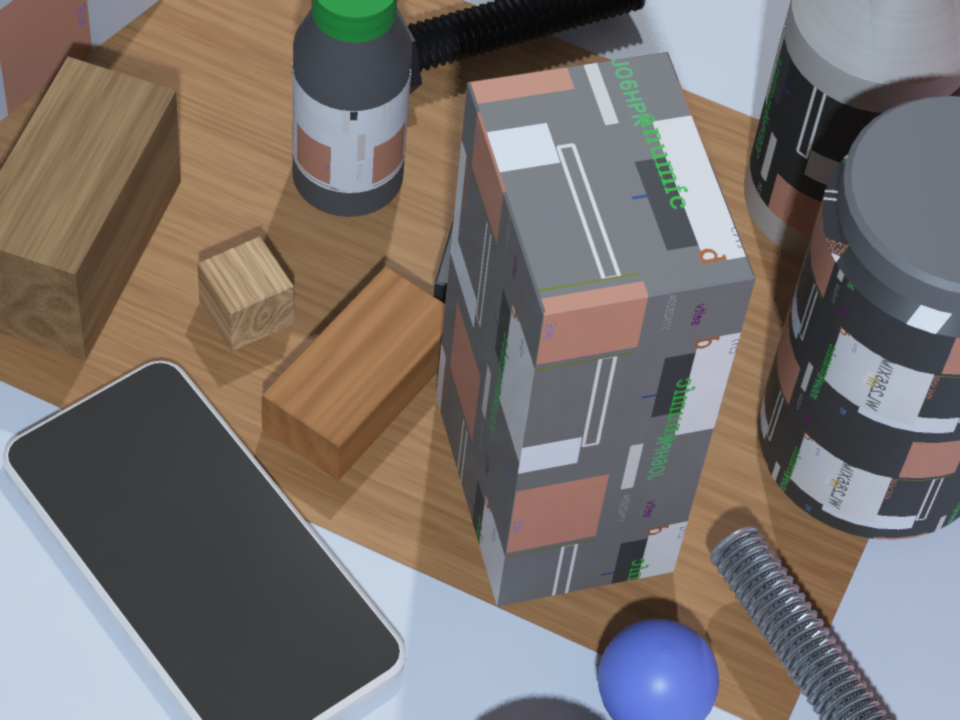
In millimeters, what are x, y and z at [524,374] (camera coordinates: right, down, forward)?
(13, 4, 715)

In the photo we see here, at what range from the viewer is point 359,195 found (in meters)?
0.901

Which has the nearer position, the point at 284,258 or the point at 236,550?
the point at 236,550

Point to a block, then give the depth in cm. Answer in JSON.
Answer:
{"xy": [357, 374], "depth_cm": 84.4}

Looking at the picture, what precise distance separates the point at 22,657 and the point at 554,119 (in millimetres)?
259

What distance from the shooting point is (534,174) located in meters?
0.704

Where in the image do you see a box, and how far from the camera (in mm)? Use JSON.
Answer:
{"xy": [585, 322], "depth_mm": 686}

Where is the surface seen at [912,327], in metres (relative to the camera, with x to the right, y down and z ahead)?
(0.133, -0.010, 0.739)

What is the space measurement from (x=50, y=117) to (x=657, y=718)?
304mm

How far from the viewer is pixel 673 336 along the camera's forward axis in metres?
0.704

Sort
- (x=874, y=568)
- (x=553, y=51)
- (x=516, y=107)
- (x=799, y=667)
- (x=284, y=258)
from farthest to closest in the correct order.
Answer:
(x=553, y=51) → (x=284, y=258) → (x=874, y=568) → (x=799, y=667) → (x=516, y=107)

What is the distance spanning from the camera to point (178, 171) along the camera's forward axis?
35.71 inches

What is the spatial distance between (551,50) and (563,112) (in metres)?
0.252

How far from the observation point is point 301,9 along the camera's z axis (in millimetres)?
967

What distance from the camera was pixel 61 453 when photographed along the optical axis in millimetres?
836

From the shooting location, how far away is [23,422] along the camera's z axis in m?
0.852

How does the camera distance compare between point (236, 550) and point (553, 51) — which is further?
point (553, 51)

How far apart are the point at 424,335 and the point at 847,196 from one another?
18.0 centimetres

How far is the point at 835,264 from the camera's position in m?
0.751
